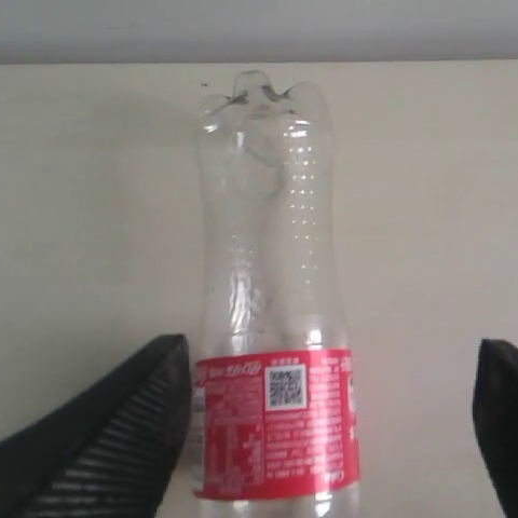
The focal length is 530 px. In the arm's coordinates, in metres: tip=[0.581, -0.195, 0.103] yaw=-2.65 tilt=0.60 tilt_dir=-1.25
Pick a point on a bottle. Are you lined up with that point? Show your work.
Bottle: at (276, 450)
Going straight down, the gripper lands at: (314, 370)
Offset right in the picture ≈ -0.013 m
Offset up in the picture ≈ -0.026 m
Picture right, in the arm's axes = (cos(yaw), sin(yaw)) = (cos(-2.65), sin(-2.65)) = (-0.882, -0.472)
Picture up, in the arm's axes = (-sin(yaw), cos(yaw)) = (0.472, -0.882)
Move = offset right · picture right + offset up · picture up = -0.013 · (-0.882, -0.472) + (-0.026) · (0.472, -0.882) = (-0.001, 0.029) m
Goal = tip + move = (0.581, -0.195) + (-0.001, 0.029) = (0.580, -0.166) m
Length of the move = √((-0.001)² + 0.029²) = 0.029 m
Lined up (within 0.02 m)? 0.029 ≥ 0.02, so no
